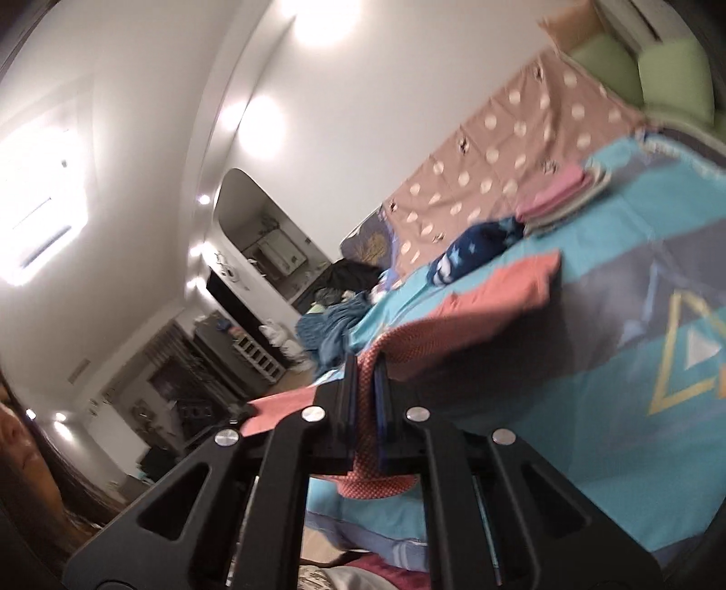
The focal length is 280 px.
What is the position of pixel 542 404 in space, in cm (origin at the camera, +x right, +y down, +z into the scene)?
(18.5, 11.9, 22.5)

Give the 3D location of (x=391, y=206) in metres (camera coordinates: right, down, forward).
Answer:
(0.176, -0.506, 1.674)

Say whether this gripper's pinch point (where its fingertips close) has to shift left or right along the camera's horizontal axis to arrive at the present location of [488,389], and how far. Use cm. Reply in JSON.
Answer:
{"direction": "right", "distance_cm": 15.6}

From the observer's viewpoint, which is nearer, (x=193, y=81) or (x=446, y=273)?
(x=446, y=273)

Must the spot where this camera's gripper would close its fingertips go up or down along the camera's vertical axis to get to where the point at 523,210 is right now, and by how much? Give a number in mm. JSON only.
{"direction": "up", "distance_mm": 189}

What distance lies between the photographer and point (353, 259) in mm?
1945

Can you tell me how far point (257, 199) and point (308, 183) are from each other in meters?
2.184

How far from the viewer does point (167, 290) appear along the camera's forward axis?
3946 mm

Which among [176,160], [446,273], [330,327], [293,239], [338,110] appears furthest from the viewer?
[293,239]

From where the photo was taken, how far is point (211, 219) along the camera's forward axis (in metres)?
3.093

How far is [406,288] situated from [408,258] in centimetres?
32.5

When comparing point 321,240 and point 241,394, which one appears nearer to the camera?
point 321,240

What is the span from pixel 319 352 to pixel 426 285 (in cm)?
74.6

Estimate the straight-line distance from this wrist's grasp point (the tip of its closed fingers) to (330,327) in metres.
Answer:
1.272

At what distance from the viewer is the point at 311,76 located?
5.018ft

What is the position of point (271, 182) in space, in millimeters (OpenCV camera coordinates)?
(-815, -934, 2258)

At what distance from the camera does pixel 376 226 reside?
1.777 meters

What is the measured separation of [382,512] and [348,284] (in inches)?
57.64

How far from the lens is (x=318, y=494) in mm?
366

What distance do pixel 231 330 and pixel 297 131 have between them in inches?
140.37

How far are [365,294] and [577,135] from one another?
1.347 m

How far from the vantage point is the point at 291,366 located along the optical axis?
4.056m

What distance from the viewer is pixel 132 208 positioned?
6.935ft

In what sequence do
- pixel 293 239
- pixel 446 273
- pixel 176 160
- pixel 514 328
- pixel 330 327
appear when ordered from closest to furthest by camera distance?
1. pixel 514 328
2. pixel 446 273
3. pixel 330 327
4. pixel 176 160
5. pixel 293 239

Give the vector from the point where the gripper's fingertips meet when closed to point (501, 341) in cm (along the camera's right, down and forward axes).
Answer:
(19.7, 4.0, 23.3)

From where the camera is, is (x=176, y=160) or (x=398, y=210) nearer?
(x=398, y=210)

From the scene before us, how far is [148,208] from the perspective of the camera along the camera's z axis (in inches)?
91.48
